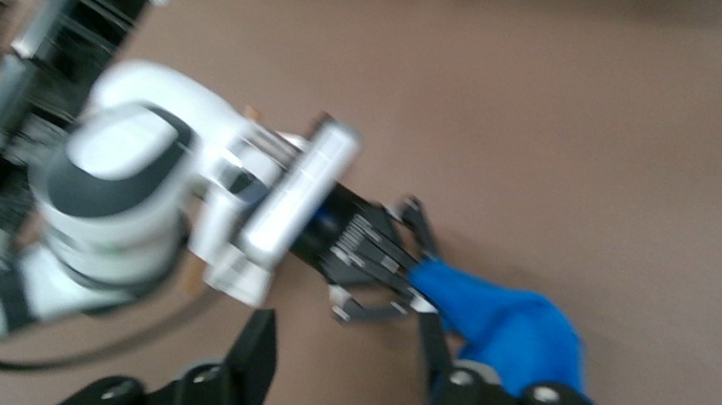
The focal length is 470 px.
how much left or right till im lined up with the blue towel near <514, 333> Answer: 9.8 cm right.
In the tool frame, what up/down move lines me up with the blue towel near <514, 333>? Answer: 6.2 cm down.
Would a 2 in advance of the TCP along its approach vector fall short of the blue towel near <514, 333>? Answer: Yes.
